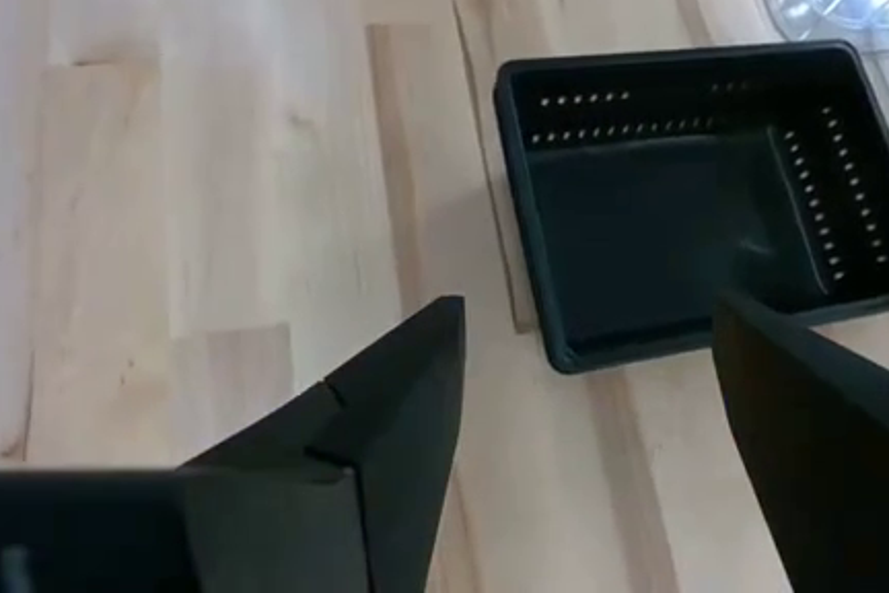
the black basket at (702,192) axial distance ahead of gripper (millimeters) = 189
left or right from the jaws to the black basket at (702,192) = right
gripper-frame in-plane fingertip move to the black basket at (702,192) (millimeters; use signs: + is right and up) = 60, -38
